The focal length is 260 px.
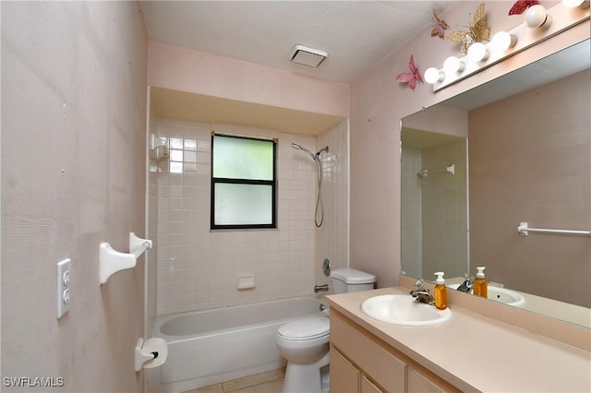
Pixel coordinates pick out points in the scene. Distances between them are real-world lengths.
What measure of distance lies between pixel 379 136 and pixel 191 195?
1.84 meters

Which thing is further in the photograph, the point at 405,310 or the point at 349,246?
the point at 349,246

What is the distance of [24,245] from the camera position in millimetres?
422

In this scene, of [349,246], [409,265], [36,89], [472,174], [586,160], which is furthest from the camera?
[349,246]

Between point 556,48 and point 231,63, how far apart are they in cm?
193

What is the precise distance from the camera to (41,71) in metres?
0.47

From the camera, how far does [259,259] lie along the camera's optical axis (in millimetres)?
2824

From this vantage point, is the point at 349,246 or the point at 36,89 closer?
the point at 36,89

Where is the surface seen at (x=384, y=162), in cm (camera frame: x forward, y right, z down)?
(200, 68, -26)

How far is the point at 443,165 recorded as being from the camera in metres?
1.64

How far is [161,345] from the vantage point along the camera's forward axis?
1550 mm

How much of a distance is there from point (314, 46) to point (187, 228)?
6.46ft

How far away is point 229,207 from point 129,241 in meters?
1.58

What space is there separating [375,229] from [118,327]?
173cm

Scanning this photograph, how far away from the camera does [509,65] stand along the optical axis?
1242 millimetres

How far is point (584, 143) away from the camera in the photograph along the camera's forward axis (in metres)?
1.03

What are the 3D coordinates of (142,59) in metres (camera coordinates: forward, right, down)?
(1.64, -0.96, -0.87)

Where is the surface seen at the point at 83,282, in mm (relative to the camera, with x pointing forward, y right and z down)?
(674, -549, 223)

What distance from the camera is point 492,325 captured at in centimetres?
118

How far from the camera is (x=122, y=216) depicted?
113 cm

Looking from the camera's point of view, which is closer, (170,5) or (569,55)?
(569,55)

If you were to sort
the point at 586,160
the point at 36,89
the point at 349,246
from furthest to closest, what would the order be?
the point at 349,246 → the point at 586,160 → the point at 36,89

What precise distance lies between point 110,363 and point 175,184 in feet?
6.00
